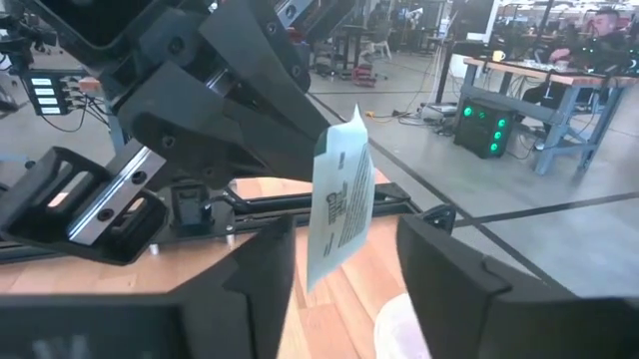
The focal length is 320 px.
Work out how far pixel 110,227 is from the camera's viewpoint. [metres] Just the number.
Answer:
0.152
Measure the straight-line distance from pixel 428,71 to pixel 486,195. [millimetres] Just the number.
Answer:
2530
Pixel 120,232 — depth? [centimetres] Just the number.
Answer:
15.7
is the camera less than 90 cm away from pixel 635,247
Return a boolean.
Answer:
false
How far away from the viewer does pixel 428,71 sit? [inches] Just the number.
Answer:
173.2
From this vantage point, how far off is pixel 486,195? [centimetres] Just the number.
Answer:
244.9
